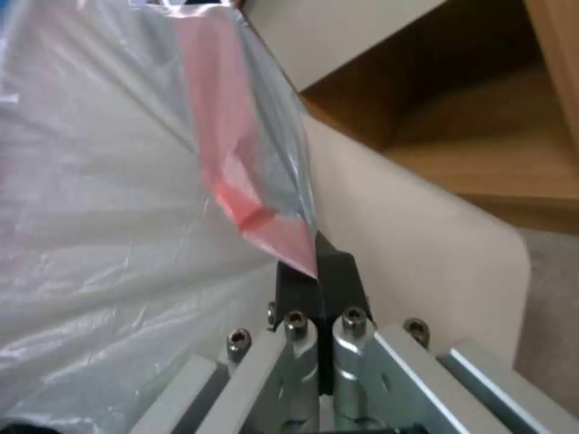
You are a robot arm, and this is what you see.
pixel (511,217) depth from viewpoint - 417 millimeters
